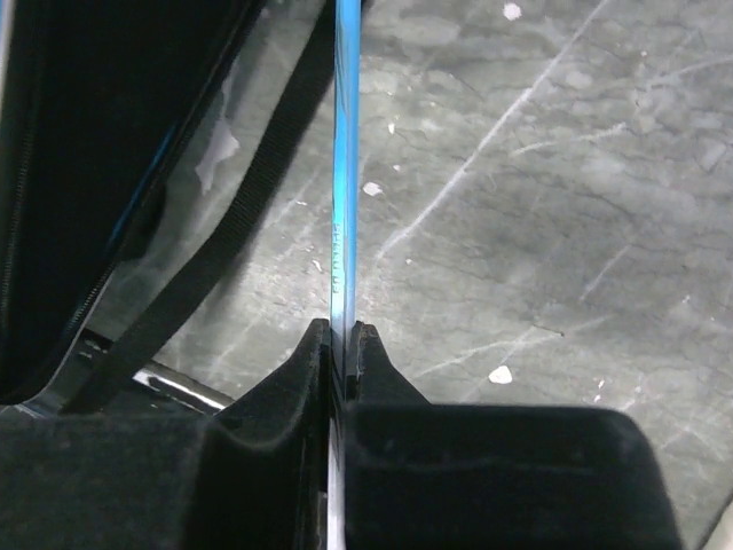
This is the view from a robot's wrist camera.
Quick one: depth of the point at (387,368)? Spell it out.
ten centimetres
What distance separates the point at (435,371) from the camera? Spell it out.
twenty-four centimetres
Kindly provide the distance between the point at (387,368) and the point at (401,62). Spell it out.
sixteen centimetres
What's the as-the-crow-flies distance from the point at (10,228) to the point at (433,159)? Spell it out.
eighteen centimetres
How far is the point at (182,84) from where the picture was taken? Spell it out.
twenty-two centimetres
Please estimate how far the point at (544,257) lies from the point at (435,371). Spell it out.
seven centimetres
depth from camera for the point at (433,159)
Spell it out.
twenty-two centimetres
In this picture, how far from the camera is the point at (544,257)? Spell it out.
twenty-two centimetres
